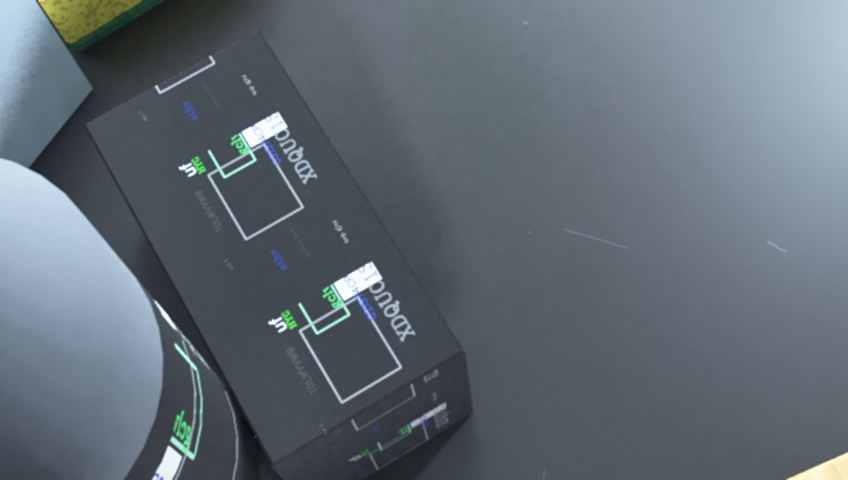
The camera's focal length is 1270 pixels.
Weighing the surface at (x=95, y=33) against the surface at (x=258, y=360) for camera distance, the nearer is the surface at (x=258, y=360).
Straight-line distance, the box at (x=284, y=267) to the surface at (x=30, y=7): 13.1 centimeters.
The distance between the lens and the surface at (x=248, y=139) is 38.0 centimeters.
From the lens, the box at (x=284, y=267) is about 36.4 centimeters away.
